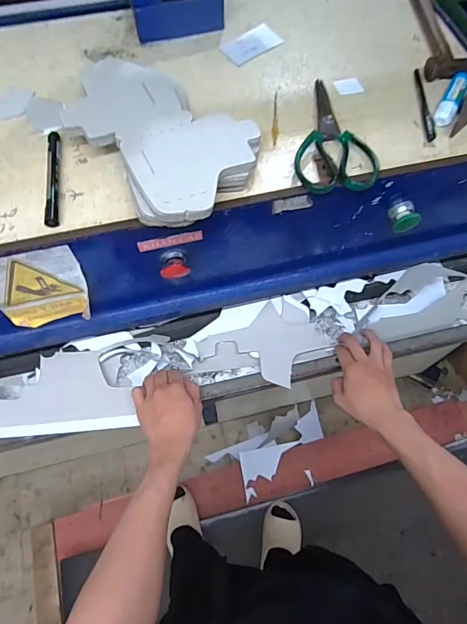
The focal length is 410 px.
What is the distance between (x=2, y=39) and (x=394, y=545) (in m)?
1.62

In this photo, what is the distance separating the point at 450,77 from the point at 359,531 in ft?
4.45

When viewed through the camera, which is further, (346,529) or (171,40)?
(346,529)

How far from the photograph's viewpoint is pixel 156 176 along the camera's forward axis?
449 millimetres

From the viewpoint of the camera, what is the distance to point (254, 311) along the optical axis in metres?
0.69

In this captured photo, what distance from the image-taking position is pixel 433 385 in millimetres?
1656

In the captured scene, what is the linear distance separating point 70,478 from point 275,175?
4.766 ft

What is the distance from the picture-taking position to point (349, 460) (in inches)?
56.05

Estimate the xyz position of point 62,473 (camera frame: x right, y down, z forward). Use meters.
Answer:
(-0.639, 0.606, 1.520)

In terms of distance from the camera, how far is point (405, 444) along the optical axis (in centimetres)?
51.2

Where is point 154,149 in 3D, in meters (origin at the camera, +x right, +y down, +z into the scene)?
(-0.092, -0.188, 0.471)

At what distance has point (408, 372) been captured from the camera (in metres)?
1.64

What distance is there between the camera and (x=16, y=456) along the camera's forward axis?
1.48 m

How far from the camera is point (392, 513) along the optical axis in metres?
1.36

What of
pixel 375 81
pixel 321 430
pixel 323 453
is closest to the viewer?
pixel 375 81

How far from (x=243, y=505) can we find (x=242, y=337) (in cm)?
92.8

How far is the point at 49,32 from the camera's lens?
620mm

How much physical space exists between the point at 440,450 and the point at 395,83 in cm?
49.5

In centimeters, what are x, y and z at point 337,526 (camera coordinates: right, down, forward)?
(33.6, 69.2, 131.3)

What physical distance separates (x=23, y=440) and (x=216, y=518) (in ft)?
3.01

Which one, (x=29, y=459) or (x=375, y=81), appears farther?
(x=29, y=459)

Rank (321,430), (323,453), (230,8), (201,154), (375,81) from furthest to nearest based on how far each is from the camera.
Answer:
(321,430) > (323,453) > (230,8) > (375,81) > (201,154)

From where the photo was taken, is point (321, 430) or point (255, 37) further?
point (321, 430)
